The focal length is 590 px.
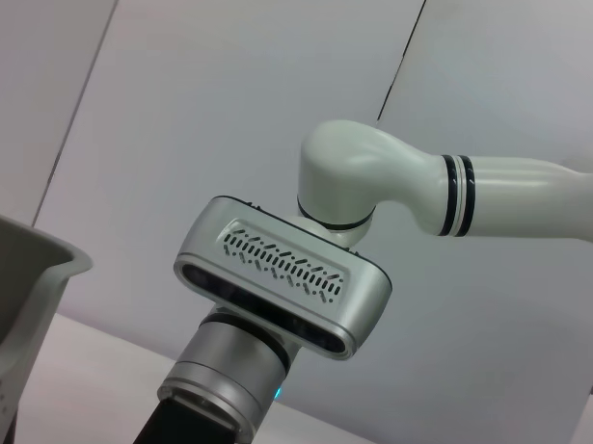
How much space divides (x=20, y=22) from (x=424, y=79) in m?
0.53

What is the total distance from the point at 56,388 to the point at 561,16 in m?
0.73

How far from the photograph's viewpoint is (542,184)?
16.33 inches

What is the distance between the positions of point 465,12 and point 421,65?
8.7cm

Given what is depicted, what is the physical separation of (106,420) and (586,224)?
0.43 meters

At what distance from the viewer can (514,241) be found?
2.536ft

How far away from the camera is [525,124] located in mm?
769

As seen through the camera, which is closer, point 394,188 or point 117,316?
point 394,188

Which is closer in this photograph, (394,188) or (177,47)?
(394,188)

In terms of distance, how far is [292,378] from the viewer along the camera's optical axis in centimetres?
78.7

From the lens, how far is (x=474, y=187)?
411mm

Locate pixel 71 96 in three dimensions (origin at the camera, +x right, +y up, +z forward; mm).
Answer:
(-294, 164, 775)

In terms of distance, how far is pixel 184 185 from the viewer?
2.583ft

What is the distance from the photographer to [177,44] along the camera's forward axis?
0.78 meters

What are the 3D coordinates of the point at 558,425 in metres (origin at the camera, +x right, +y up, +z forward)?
(0.343, -0.266, 0.778)

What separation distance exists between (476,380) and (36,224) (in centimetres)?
61.9

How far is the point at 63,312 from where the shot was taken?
0.80 m

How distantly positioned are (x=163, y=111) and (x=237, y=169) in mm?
125

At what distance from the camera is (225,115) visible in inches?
30.83

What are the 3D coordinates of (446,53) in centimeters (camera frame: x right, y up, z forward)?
(19.5, 21.9, 76.8)
